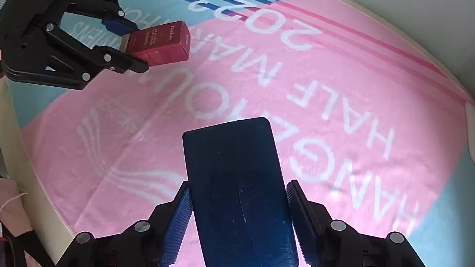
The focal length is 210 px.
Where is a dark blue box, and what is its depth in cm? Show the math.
Location: (239, 202)
Endpoints: (192, 211), (286, 193)
Span in pixels = sqrt((286 - 192)**2 + (211 - 193)**2) = 96 px
Physical span ~ 4.8 cm
Distance = focal length * physical span / span in pixels = 210 * 4.8 / 96 = 10.5 cm
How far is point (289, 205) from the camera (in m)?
0.101
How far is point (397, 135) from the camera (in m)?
0.218
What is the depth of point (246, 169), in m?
0.106
